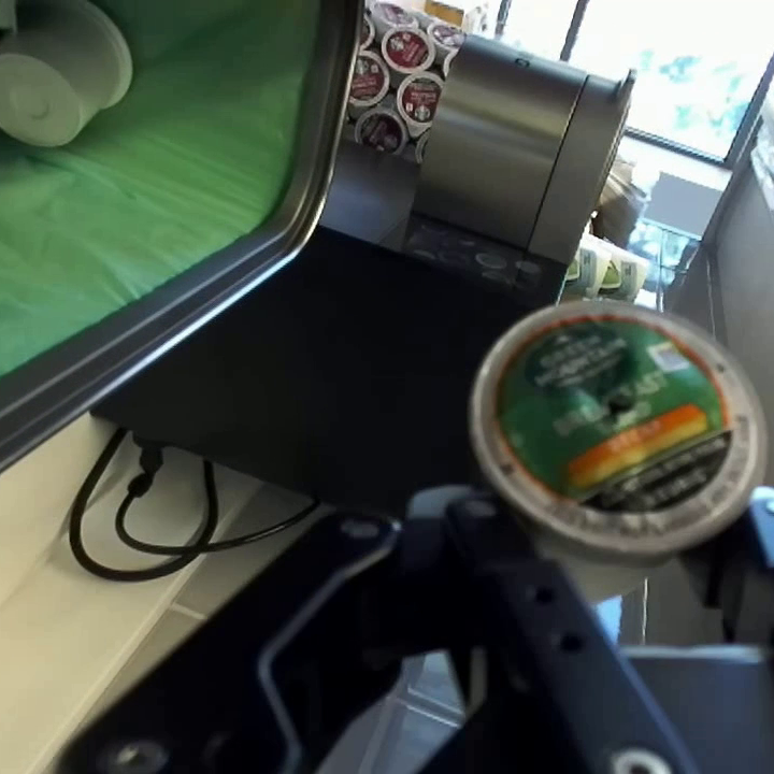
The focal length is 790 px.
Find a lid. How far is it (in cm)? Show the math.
Pixel: (615, 412)
Edge pixels: (516, 326), (720, 530)
Size in the image = √((720 − 516)² + (530 − 326)²) = 288 px
True size ≈ 4.9 cm
Distance = focal length × true size / size in the image = 790 × 4.9 / 288 = 13.4 cm
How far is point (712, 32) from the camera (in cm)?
296.4
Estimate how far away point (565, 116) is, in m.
0.525
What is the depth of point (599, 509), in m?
0.122
